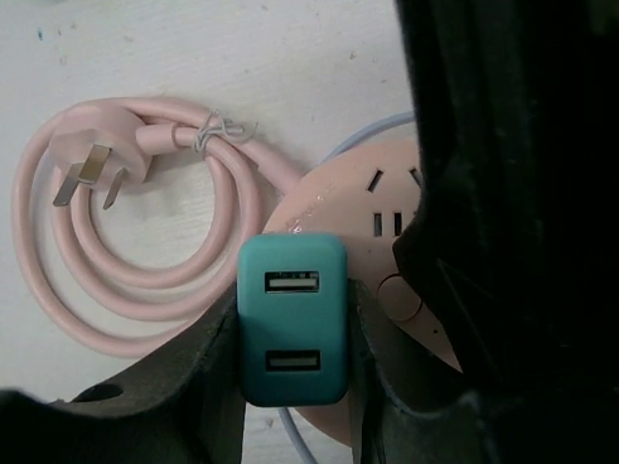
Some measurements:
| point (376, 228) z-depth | 16 cm |
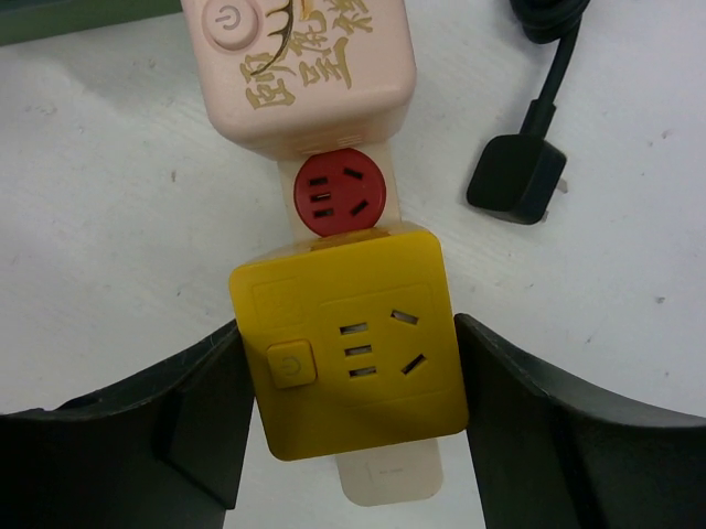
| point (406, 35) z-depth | 11 cm |
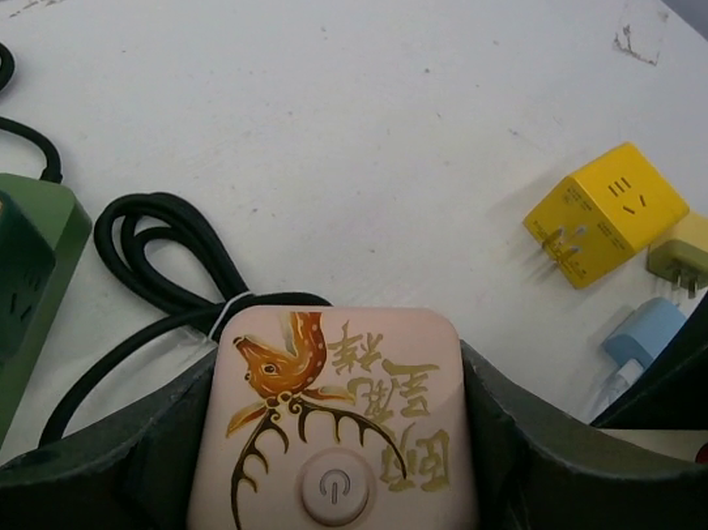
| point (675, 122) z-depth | 41 cm |
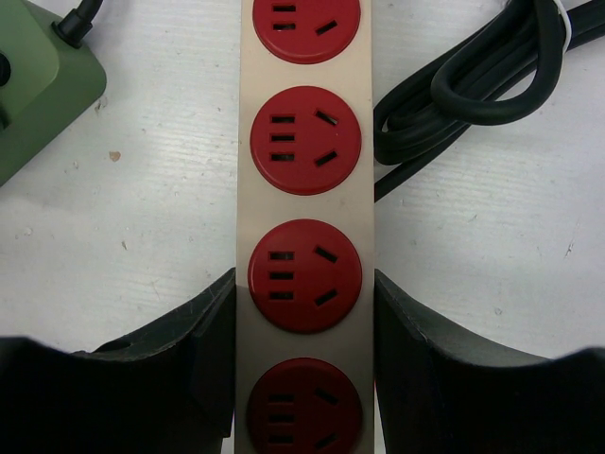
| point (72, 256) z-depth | 20 cm |
